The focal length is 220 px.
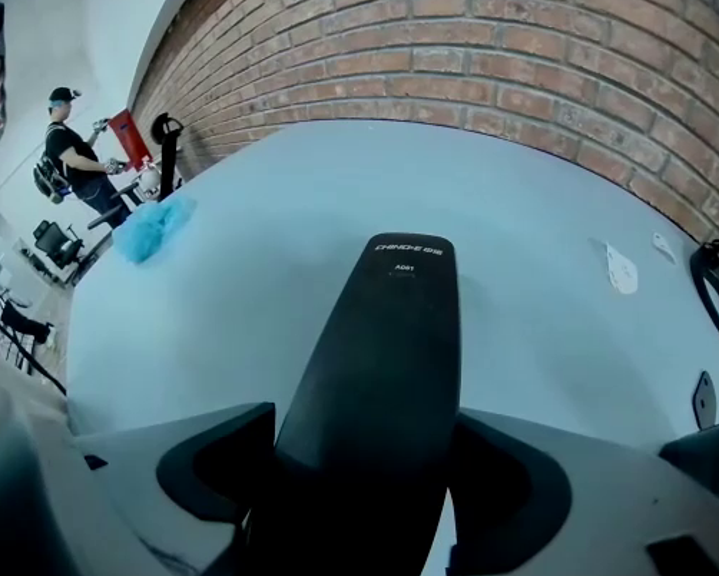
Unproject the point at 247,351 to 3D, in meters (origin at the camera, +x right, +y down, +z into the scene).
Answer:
(-0.080, 0.045, 0.141)

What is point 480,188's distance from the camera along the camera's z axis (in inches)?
9.15

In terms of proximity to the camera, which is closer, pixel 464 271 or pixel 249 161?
pixel 464 271

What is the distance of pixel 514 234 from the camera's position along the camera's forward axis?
0.587 feet

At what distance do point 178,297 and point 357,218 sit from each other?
202mm

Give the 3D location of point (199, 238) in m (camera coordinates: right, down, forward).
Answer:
(-0.208, -0.066, 0.244)

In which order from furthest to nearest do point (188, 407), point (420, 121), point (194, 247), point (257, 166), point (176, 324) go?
point (420, 121), point (257, 166), point (194, 247), point (176, 324), point (188, 407)

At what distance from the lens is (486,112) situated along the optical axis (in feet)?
1.10

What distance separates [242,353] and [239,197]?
262mm

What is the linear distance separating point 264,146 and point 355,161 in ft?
1.04

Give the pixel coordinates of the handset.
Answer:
(387,347)

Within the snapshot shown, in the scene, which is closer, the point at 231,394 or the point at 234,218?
the point at 231,394

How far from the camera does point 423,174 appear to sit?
263 mm

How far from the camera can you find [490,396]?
0.10m

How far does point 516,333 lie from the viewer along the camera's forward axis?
0.12 meters

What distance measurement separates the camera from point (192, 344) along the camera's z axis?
5.88 inches

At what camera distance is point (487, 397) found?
0.10 metres

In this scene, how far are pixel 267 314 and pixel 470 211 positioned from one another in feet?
0.71
